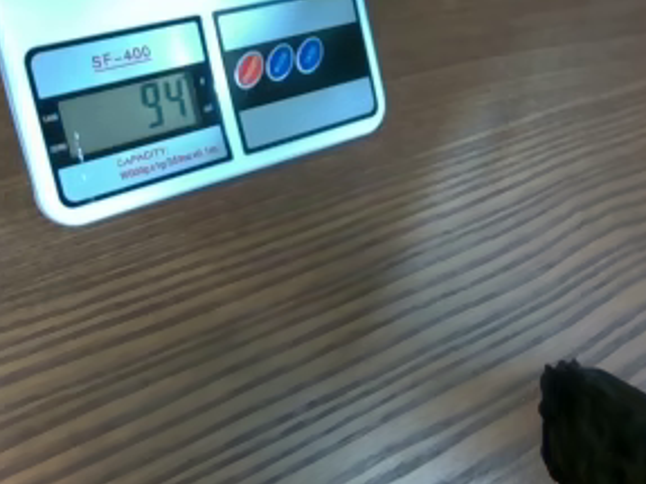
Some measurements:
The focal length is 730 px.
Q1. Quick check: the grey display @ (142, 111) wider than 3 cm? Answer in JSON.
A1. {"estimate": false}

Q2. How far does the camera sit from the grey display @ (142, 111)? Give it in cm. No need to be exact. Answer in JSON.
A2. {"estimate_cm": 26}

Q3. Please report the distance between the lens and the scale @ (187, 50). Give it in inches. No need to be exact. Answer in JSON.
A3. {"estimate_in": 11}

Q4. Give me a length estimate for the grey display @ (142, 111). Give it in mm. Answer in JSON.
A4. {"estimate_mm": 49}

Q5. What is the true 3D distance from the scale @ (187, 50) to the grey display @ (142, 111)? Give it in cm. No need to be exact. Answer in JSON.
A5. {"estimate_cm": 3}

